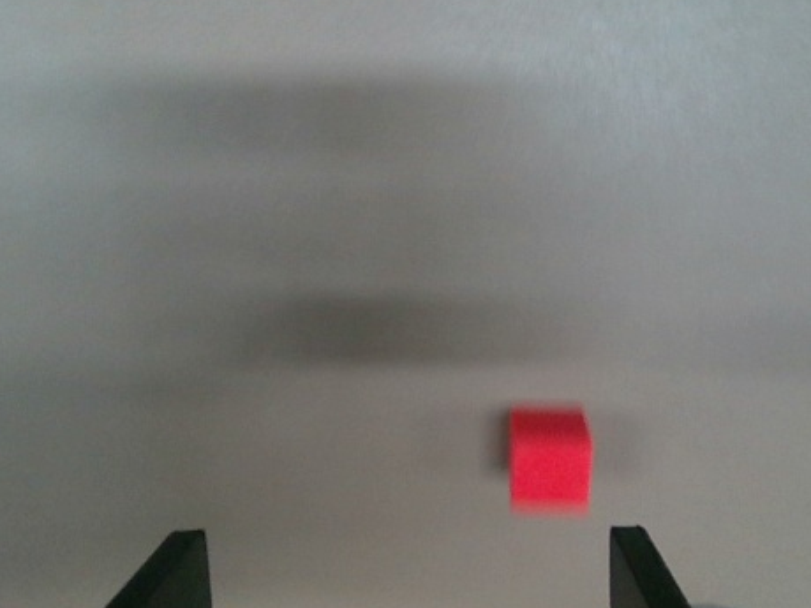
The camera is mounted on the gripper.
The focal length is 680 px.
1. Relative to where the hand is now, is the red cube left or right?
right
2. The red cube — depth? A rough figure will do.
301 millimeters
